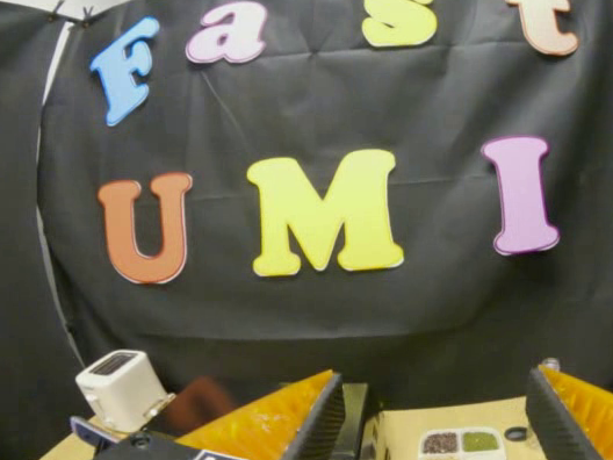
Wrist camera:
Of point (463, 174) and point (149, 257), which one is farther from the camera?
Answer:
Point (149, 257)
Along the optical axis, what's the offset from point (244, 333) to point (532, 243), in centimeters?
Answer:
-15.2cm
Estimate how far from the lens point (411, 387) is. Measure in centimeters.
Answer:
78.1cm
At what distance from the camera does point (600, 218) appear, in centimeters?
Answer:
67.7cm
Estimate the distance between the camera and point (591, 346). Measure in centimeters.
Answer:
67.6cm
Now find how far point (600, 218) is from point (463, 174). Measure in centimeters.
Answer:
37.0cm
